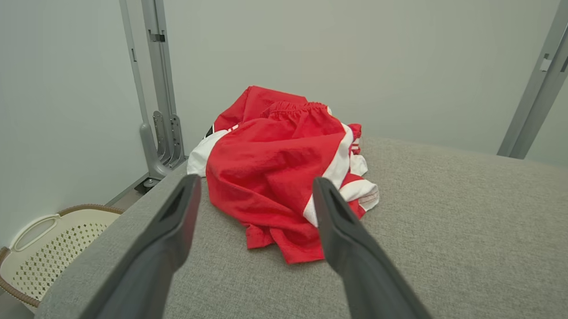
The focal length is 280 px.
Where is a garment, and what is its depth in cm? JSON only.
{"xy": [277, 162], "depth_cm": 26.3}
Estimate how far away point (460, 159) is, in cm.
39.1
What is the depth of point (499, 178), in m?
0.35
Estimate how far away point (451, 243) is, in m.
0.25
